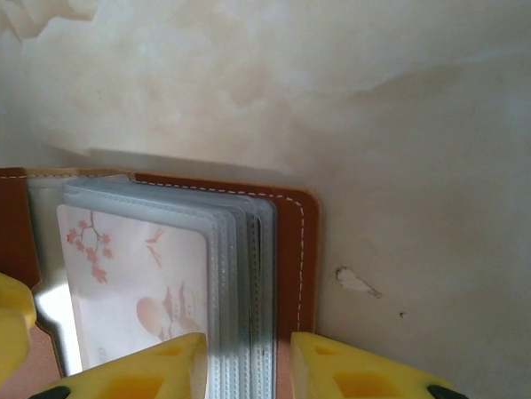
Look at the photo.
Prompt: L/R offset to the wallet located at (11, 221) from the tips? Use cm.
Response: left by 8.7 centimetres

Prompt: Across and up/down, how far is the card holder located at (297, 206) from where the TCP is pointing? Use cm.
Response: right by 1.2 centimetres and up by 3.7 centimetres

Prompt: How deep is the wallet located at (11, 221) relative to the fingertips, in the gripper's pointing direction? Use cm.
Response: 4.5 centimetres

